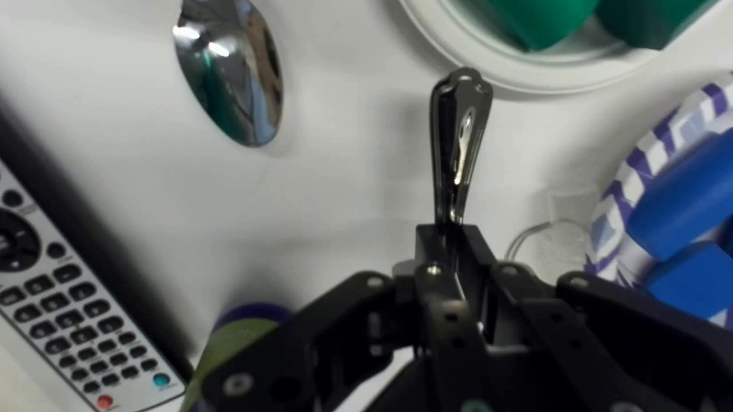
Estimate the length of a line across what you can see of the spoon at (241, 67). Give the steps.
Actual span ~ 3.4 cm
Edge pixels: (188, 82), (277, 58)
Span in the image = sqrt((277 - 188)**2 + (82 - 58)**2) = 92 px
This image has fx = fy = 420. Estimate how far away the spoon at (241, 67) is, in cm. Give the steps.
Distance = focal length * actual span / span in the image = 420 * 3.4 / 92 = 15.5 cm
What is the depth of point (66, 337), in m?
0.179
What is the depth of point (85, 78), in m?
0.173
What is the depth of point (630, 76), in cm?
19.2
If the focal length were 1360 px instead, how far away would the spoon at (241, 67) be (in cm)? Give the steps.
Distance = focal length * actual span / span in the image = 1360 * 3.4 / 92 = 50.3 cm
